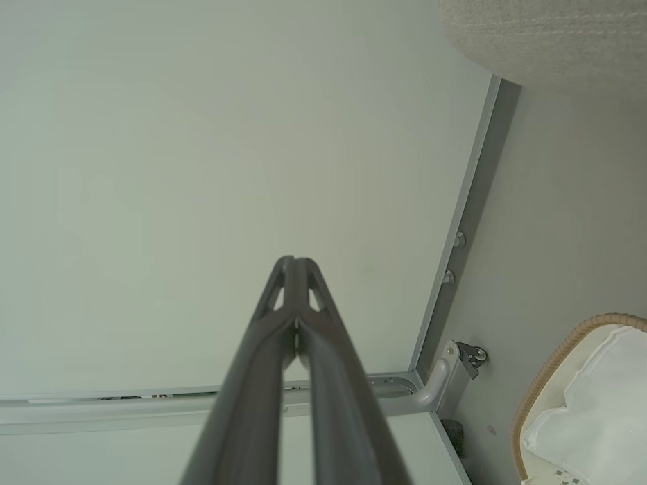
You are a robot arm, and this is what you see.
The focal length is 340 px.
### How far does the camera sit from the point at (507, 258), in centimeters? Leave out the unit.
70.5

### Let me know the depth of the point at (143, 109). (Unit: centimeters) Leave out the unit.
53.1

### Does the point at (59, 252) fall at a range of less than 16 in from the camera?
No.

